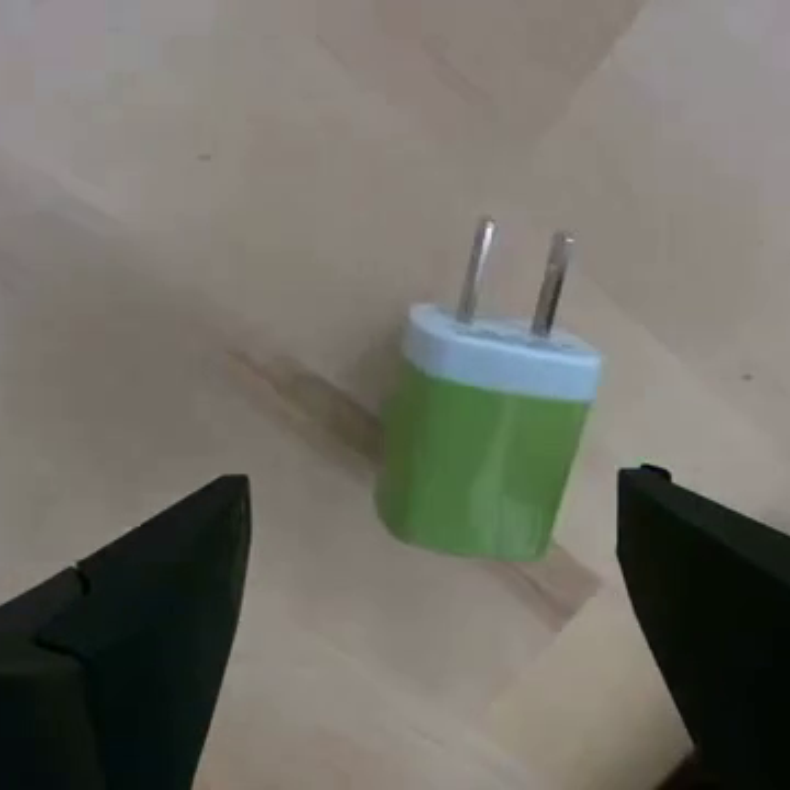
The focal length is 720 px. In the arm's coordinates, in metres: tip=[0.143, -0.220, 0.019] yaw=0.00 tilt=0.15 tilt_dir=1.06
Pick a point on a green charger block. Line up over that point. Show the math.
Green charger block: at (486, 448)
Where the gripper would land: (442, 488)
Gap right in the picture: about 0.007 m
Gap up in the picture: about 0.006 m
Picture right, in the arm's axes = (cos(yaw), sin(yaw)) = (cos(0.00), sin(0.00)) = (1.000, 0.000)
Picture up, in the arm's axes = (-sin(yaw), cos(yaw)) = (0.000, 1.000)
Move = gap right * picture right + gap up * picture up = 0.007 * (1.000, 0.000) + 0.006 * (0.000, 1.000) = (0.007, 0.006) m
Goal = tip + move = (0.143, -0.220) + (0.007, 0.006) = (0.150, -0.214) m
Length of the move = sqrt(0.007^2 + 0.006^2) = 0.009 m
Lined up before the move (within 0.02 m)? 0.009 < 0.02, so yes
